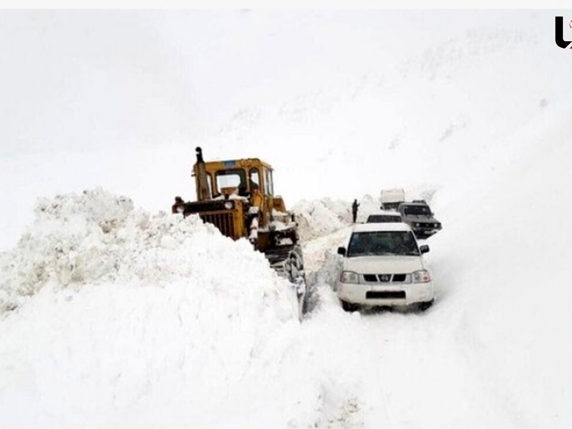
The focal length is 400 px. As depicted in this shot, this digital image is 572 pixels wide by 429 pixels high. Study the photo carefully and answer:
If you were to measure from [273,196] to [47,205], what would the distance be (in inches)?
256

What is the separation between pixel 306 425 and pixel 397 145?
4748 cm

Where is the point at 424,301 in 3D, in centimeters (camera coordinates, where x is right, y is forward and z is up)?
(267, 770, -169)

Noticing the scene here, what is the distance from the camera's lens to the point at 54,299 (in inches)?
220

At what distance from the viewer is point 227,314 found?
19.0 ft

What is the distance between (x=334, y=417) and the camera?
4.64m

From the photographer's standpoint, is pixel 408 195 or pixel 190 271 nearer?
pixel 190 271

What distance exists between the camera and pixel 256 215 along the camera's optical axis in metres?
10.2

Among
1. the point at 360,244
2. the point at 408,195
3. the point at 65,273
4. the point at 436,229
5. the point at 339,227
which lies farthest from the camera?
the point at 408,195

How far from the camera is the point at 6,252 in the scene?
21.3ft

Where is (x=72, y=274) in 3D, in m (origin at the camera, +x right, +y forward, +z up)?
(-3.08, 5.93, -0.86)

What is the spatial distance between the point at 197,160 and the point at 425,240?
33.7ft

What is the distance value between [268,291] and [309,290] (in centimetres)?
317

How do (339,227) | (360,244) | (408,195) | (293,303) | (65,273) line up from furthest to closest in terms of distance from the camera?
(408,195) → (339,227) → (360,244) → (293,303) → (65,273)

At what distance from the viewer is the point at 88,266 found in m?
6.05

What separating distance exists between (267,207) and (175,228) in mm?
4260

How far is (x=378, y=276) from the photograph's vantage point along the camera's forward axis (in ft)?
25.5

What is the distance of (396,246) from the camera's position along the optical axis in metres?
8.71

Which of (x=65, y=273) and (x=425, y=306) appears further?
(x=425, y=306)

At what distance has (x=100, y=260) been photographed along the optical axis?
6.18 meters

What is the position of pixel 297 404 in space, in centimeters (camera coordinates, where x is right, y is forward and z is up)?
(14, 460, -217)

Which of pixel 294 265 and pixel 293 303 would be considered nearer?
pixel 293 303

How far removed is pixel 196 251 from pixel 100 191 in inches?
102
